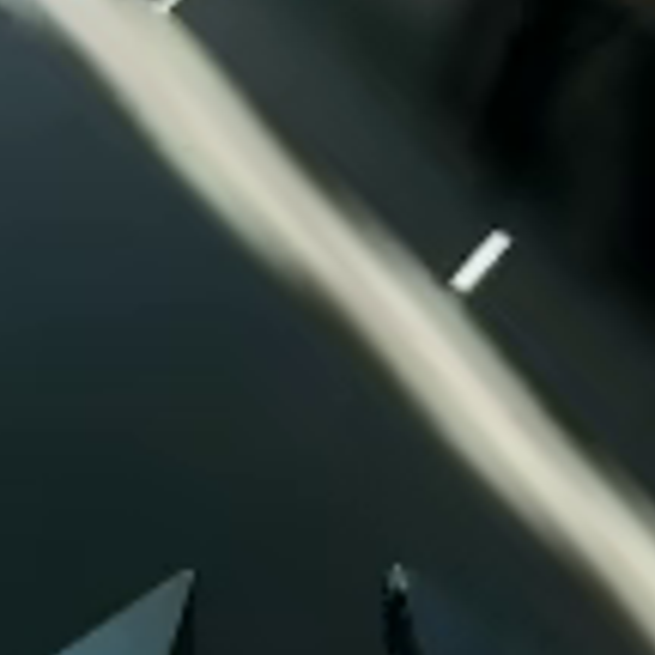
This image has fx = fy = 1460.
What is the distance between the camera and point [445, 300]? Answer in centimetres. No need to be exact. 88cm
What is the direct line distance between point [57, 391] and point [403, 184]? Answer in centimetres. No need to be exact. 29cm
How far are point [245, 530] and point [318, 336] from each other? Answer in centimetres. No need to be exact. 15cm
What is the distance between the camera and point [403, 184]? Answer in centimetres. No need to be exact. 94cm
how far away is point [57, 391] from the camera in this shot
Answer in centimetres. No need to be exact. 76cm
